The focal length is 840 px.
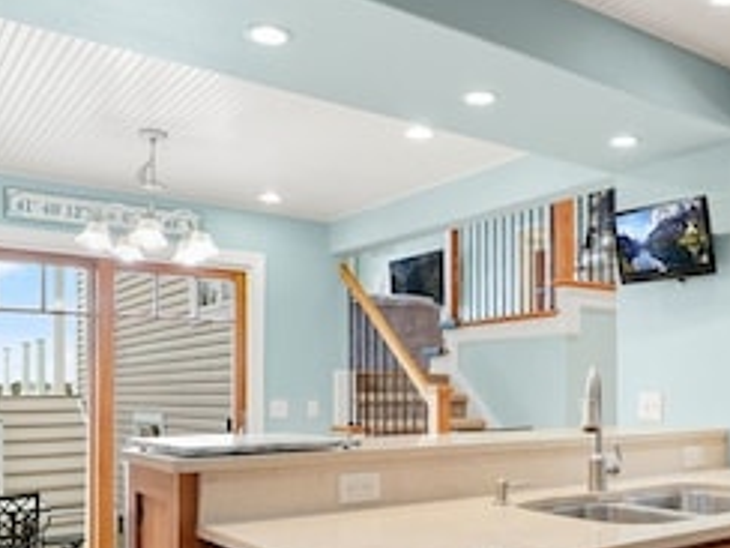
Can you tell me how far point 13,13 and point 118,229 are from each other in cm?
321

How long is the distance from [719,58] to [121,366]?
4.12 m

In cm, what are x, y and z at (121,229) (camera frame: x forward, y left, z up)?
(570, 148, 24)

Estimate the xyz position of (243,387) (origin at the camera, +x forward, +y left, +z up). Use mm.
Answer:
(6063, 814, -825)

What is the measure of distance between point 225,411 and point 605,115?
3.83m

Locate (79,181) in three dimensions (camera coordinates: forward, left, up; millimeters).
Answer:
(5574, 1671, 517)

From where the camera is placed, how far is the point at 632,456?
3.04 meters

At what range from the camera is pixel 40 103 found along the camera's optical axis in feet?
13.8

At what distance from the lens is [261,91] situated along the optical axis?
12.7 feet

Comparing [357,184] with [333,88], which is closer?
[333,88]

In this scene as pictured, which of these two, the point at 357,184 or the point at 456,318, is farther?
the point at 456,318

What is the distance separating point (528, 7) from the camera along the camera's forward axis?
2.73 m

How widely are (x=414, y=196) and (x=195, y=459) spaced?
364cm

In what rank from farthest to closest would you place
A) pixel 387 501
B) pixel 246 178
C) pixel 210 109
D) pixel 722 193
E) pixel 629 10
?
pixel 246 178 → pixel 210 109 → pixel 722 193 → pixel 629 10 → pixel 387 501

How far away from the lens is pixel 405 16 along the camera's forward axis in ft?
8.16

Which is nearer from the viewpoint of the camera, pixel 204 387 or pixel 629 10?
pixel 629 10

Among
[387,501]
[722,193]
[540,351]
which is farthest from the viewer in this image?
[540,351]

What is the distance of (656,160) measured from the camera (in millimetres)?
3716

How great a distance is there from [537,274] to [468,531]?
182 inches

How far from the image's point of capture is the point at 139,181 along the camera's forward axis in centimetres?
519

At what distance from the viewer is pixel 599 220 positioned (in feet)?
18.9

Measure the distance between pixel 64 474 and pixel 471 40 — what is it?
4.19 meters

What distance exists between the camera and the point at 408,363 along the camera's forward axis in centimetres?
535
